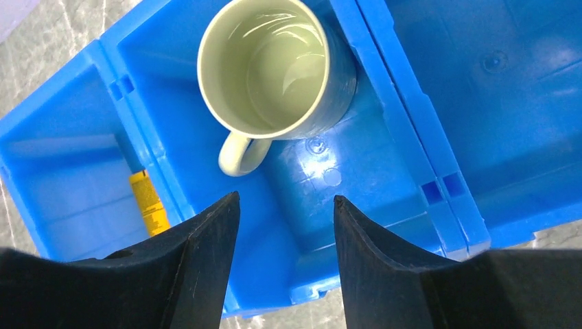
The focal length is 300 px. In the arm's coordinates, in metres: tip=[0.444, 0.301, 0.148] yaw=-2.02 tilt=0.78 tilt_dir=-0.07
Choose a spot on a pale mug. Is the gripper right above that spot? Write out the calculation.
Pale mug: at (277, 68)
Spot straight below the gripper: (341, 162)
Offset right in the image ≈ -0.057 m
Offset up in the image ≈ 0.084 m
Image right, in the arm's axes = (cos(yaw), sin(yaw)) = (cos(-2.02), sin(-2.02)) = (-0.434, -0.901)
Image up, in the arm's axes = (-sin(yaw), cos(yaw)) = (0.901, -0.434)
Move = offset right × image right + offset up × image up = -0.057 × (-0.434, -0.901) + 0.084 × (0.901, -0.434) = (0.100, 0.015) m
New position = tip + move = (0.444, 0.301) + (0.100, 0.015) = (0.544, 0.316) m
Length of the move = √(0.100² + 0.015²) = 0.101 m
Lined up (within 0.02 m)? 0.101 ≥ 0.02, so no
